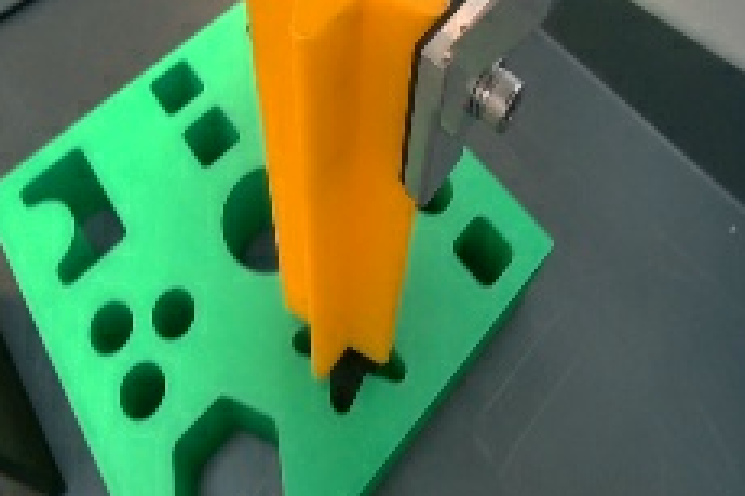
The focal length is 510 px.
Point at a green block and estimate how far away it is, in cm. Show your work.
Pixel: (150, 377)
Endpoints: (33, 157), (397, 448)
Apparent size = √((397 - 33)² + (448 - 157)²) = 466 px
Actual size ≈ 24.4 cm
Distance from the camera = focal length · actual size / apparent size = 510 · 24.4 / 466 = 26.7 cm
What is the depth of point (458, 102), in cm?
11.4
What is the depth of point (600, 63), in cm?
38.7
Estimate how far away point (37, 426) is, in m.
0.281
